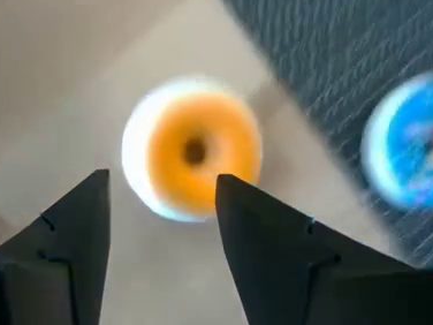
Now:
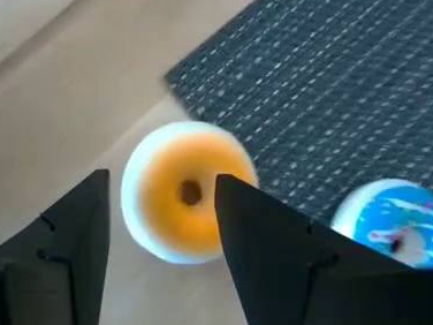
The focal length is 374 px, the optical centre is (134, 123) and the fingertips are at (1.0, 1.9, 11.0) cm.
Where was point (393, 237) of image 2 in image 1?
[427, 138]
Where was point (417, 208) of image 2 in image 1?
out of view
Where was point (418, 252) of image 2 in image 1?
out of view
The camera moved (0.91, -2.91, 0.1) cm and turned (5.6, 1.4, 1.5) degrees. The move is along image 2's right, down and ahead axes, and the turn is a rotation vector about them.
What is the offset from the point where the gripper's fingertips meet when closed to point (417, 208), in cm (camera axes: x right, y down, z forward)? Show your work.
Same point in image 1: out of view, so can't triangulate
Estimated depth ≈ 14.6 cm
Right of the camera ≈ 11.2 cm
Down from the camera ≈ 3.3 cm
Offset = (right, down, depth) - fingertips = (11.2, 3.3, 14.6) - (1.0, 1.9, 11.0) = (10.2, 1.4, 3.6) cm
Between the fingers? no
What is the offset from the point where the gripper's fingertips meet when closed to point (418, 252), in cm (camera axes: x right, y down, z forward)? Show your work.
Same point in image 1: out of view, so can't triangulate
Estimated depth ≈ 14.3 cm
Right of the camera ≈ 11.0 cm
Down from the camera ≈ 5.0 cm
Offset = (right, down, depth) - fingertips = (11.0, 5.0, 14.3) - (1.0, 1.9, 11.0) = (10.0, 3.1, 3.3) cm
Between the fingers? no
